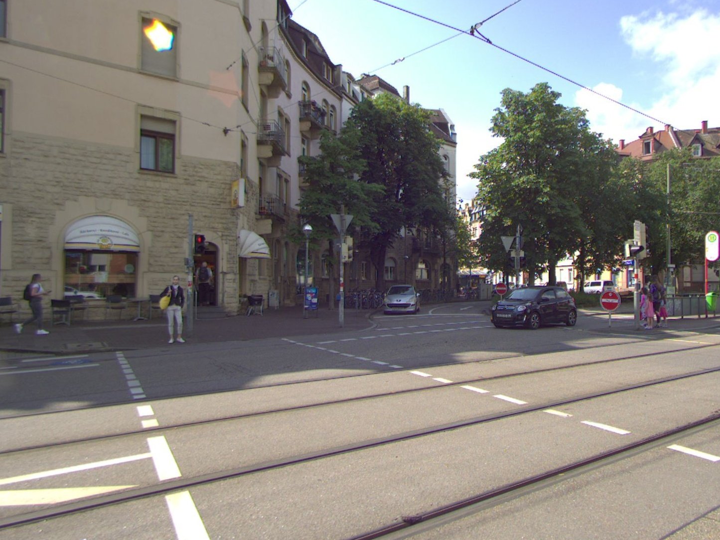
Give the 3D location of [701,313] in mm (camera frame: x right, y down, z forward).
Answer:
(14319, 1755, 19590)

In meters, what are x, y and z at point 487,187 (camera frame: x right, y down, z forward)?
(7.59, -4.69, 28.57)

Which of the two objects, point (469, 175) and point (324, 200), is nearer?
point (324, 200)

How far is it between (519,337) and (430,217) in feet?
83.7

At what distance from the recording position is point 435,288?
43.3m

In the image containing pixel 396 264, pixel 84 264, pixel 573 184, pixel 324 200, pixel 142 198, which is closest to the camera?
pixel 142 198

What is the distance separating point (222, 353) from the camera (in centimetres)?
1055

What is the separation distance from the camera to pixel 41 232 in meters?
16.6

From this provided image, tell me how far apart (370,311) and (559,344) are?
47.5ft

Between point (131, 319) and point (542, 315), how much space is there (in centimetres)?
1387

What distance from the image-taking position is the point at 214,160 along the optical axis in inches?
767

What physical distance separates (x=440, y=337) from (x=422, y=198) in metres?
21.0

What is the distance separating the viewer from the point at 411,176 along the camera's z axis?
32991mm

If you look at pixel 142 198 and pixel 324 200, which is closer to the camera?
pixel 142 198

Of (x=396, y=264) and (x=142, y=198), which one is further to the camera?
(x=396, y=264)

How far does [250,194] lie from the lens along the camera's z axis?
925 inches

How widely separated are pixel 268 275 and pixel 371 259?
11310 mm

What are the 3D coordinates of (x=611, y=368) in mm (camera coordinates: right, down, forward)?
(4156, 1571, 7834)

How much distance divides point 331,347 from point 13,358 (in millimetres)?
6624

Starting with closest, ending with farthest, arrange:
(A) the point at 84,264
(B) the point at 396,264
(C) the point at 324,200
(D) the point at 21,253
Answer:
(D) the point at 21,253, (A) the point at 84,264, (C) the point at 324,200, (B) the point at 396,264

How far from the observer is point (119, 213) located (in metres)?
17.8

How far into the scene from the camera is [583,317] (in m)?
19.9

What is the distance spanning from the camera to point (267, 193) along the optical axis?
26.4 metres
